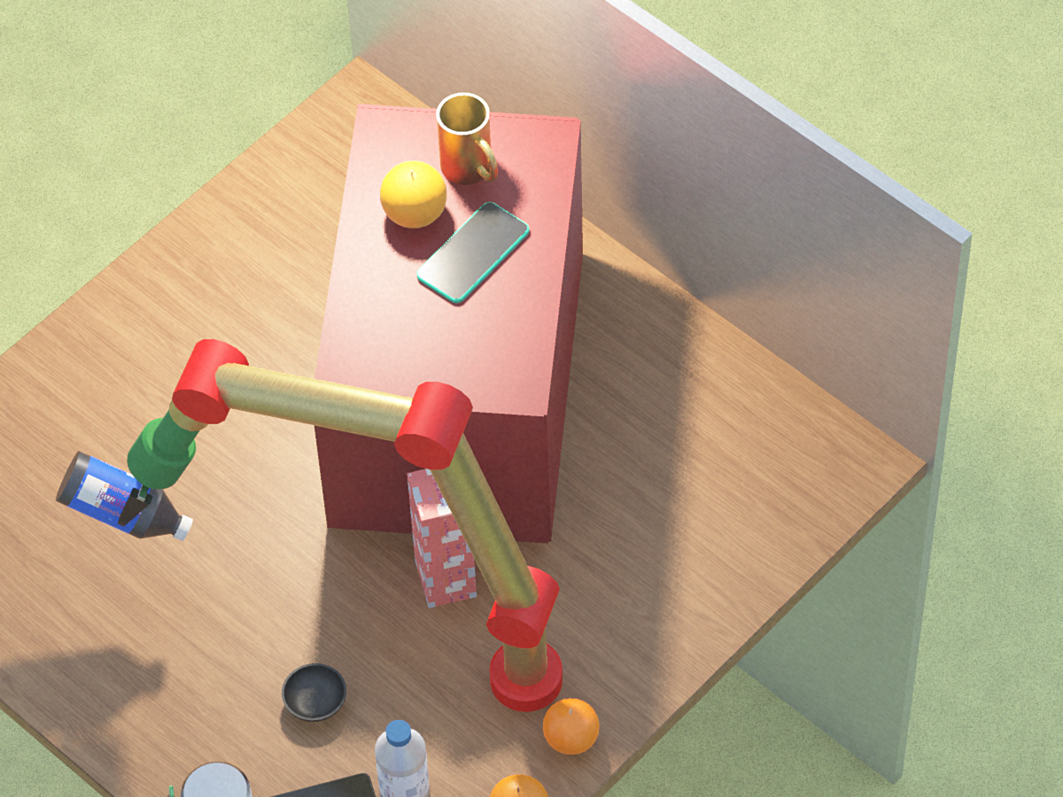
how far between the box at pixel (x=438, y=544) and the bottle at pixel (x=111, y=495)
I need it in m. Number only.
0.41
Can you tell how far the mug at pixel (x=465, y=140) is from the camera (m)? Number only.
4.59
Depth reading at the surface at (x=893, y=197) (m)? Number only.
4.40
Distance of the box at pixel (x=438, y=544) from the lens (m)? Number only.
4.54
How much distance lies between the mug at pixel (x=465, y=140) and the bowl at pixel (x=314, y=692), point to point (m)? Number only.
0.71
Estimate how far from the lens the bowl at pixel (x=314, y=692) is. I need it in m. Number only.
4.59
